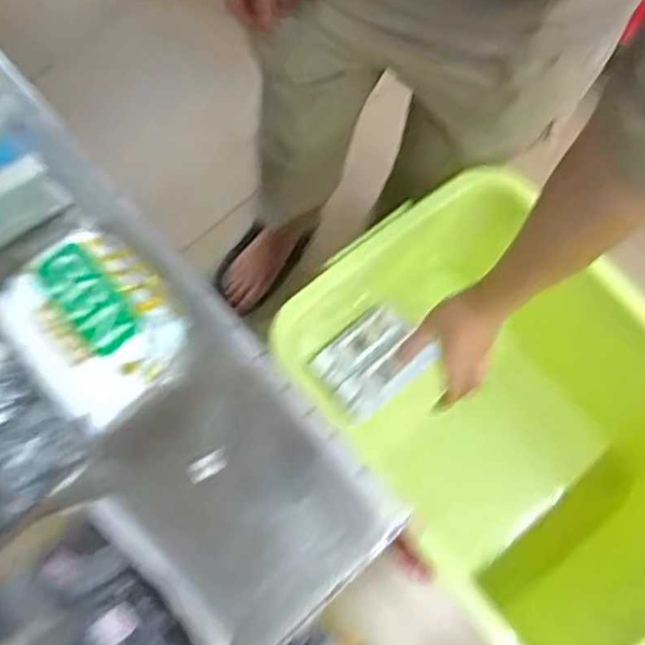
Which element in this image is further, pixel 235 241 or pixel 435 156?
pixel 235 241

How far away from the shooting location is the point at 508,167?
81.2 centimetres

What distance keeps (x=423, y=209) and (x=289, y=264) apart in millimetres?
621

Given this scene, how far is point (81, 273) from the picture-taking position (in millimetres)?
522

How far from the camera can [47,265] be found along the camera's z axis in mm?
527

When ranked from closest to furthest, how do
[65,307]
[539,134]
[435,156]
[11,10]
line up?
[65,307], [539,134], [435,156], [11,10]

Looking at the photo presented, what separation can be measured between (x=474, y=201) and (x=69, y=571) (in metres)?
0.672

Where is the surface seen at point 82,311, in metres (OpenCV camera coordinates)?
(-0.198, -0.009, 0.508)

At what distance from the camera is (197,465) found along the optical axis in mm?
547

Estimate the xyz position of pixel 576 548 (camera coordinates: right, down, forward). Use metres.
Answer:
(0.347, 0.310, 0.931)

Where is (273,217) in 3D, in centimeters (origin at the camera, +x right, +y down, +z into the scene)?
(-11.2, -23.3, 139.1)

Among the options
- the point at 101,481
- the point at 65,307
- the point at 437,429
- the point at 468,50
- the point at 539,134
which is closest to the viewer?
the point at 65,307

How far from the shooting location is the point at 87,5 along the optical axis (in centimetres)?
201.4

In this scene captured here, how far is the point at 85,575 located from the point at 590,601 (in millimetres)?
635

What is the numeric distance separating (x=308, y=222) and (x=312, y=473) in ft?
2.996

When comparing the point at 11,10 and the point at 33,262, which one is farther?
the point at 11,10

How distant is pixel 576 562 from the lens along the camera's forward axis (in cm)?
91.0

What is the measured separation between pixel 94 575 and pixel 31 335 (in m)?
0.204

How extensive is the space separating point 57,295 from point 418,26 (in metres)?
0.427

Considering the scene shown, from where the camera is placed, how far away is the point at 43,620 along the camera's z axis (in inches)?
19.44

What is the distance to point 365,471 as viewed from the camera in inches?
21.27

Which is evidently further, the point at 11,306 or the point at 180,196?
the point at 180,196

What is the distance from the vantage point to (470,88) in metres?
0.669
